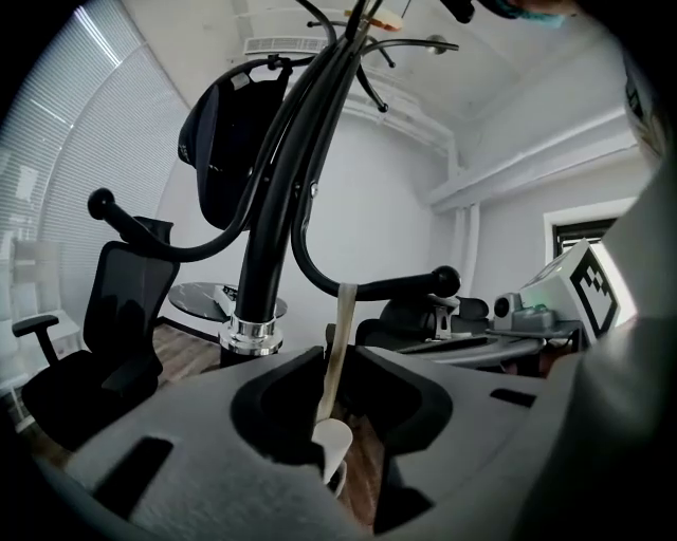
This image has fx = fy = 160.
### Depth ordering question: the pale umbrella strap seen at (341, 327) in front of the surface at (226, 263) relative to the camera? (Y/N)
Y

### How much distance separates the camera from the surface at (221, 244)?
Approximately 0.097 m

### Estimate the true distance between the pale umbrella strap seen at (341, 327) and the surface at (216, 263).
Approximately 1.780 m

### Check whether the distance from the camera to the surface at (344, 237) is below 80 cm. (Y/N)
N

